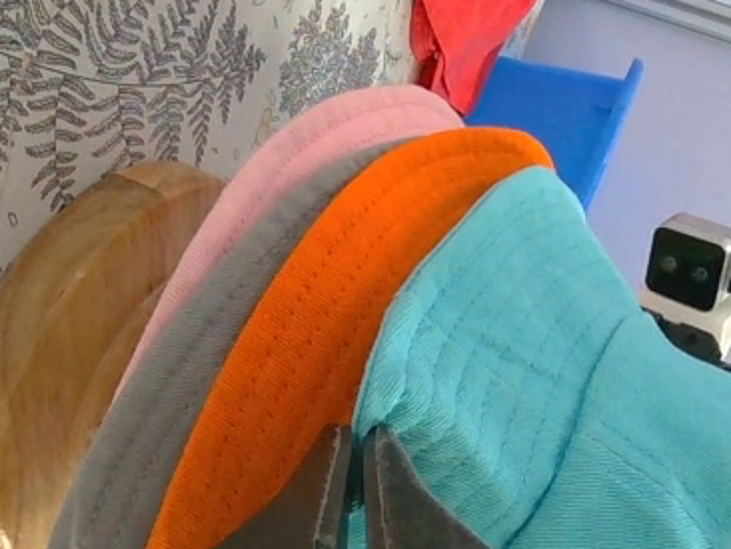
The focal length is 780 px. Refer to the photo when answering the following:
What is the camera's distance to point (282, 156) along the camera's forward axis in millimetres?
167

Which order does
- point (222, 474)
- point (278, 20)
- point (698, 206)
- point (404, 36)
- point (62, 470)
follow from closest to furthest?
point (222, 474)
point (62, 470)
point (278, 20)
point (404, 36)
point (698, 206)

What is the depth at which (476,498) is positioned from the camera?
0.509ft

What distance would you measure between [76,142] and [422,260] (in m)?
0.120

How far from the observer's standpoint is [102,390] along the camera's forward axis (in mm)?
234

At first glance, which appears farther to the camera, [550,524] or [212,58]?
[212,58]

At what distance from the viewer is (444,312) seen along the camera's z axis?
15.8cm

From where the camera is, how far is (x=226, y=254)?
0.511 feet

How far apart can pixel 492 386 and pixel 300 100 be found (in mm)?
228

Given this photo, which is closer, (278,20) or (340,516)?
(340,516)

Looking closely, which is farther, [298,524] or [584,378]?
[584,378]

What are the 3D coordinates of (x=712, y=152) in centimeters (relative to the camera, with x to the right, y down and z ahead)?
(38.6, -13.5, 87.0)

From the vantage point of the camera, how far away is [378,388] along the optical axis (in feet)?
0.459

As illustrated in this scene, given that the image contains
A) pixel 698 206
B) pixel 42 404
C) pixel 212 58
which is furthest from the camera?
pixel 698 206

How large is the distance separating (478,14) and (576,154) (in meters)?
0.164

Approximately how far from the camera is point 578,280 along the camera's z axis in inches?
7.31

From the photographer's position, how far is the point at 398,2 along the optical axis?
42.8 cm

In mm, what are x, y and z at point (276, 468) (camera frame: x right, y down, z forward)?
(-16, 36, 141)

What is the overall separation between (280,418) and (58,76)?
0.121 metres

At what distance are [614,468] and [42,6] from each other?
0.174 metres

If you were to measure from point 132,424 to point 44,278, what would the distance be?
82 millimetres

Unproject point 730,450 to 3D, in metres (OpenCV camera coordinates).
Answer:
(0.087, 0.042, 0.181)

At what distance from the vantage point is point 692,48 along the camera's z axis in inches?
34.41
